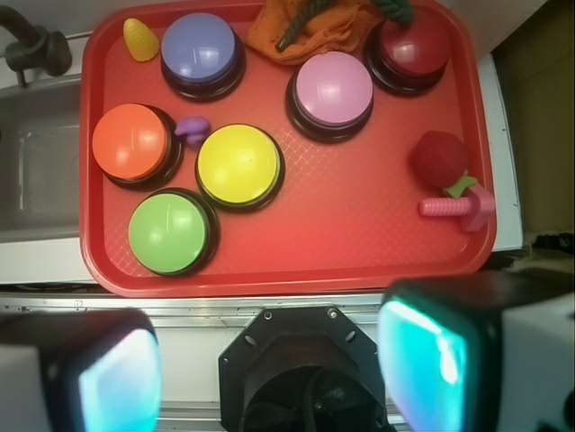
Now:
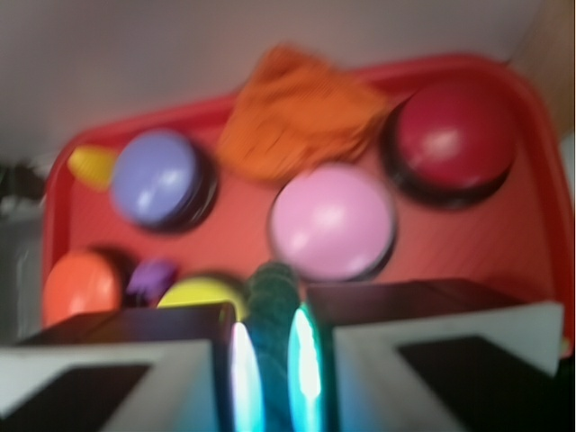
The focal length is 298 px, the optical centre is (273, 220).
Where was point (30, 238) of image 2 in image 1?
[48, 107]
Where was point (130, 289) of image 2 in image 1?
[176, 134]
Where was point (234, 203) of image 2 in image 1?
[257, 80]
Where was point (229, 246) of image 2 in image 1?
[252, 111]
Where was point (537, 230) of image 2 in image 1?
[457, 116]
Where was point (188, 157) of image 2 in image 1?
[230, 36]
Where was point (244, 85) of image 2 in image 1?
out of view
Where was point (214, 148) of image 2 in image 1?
[242, 37]
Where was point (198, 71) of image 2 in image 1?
out of view
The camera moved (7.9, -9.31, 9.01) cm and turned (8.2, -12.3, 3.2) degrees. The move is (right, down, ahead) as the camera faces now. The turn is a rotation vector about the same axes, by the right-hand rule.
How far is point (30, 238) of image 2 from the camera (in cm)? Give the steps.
Match in image 1: (48, 107)
Lens distortion: too large to triangulate
Estimated depth ≈ 32.7 cm
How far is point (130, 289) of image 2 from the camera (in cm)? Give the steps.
Match in image 1: (176, 134)
Lens distortion: small
Corrected for the turn = (176, 134) rotated by (-8.2, 12.3, -3.2) degrees = (242, 185)
Disparity in x = 242 - 130 = 112 px
Pixels from centre = 242 - 273 = -31 px
Depth = (focal length × move right - pixels from centre × move ahead) / disparity = (298 × 7.9 - (-31) × 9.01) / 112 = (2354.2 - (-279.31)) / 112 = 2633.51 / 112 = 23.5 cm
